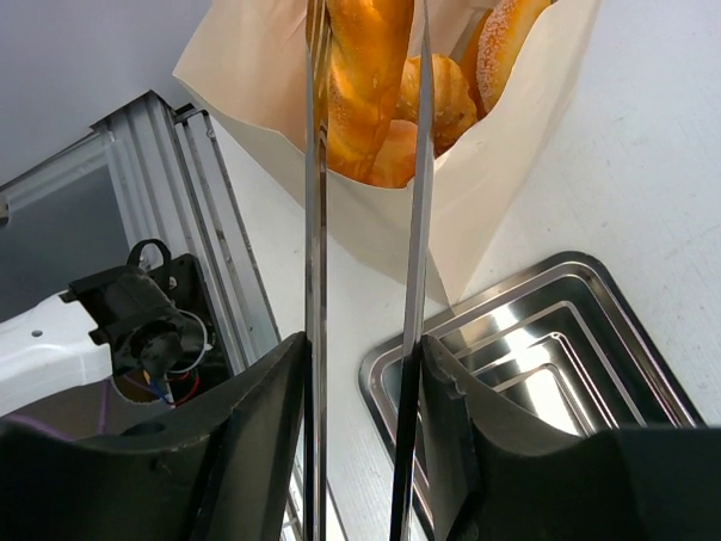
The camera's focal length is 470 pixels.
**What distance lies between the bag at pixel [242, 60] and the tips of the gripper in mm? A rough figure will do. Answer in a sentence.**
The gap is 161 mm.

